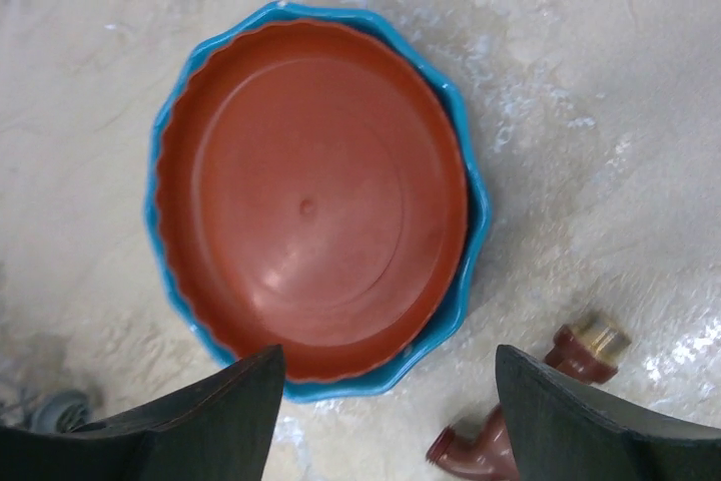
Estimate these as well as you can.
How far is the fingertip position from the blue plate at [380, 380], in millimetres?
66 mm.
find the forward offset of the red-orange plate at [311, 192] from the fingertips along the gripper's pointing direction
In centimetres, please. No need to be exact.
10 cm.
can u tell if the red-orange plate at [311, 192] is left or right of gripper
Left.
